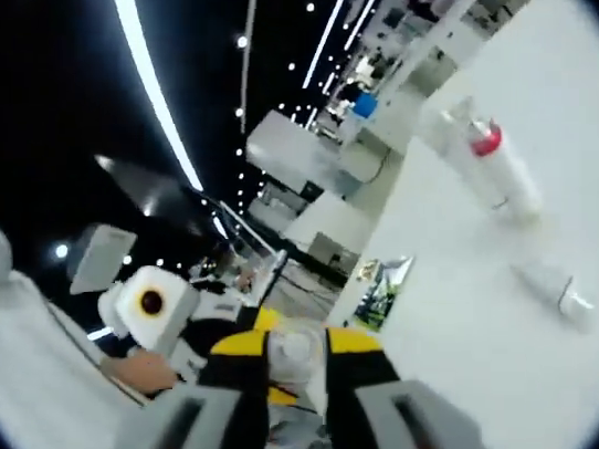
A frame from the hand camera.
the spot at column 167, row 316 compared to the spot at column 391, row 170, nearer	the spot at column 167, row 316
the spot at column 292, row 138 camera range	4.77 metres
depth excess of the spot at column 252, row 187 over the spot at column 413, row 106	3.33 metres
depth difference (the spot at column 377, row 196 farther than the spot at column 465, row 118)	2.92 metres
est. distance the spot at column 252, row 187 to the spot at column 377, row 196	3.29 metres
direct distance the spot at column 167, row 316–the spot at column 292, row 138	4.99 metres
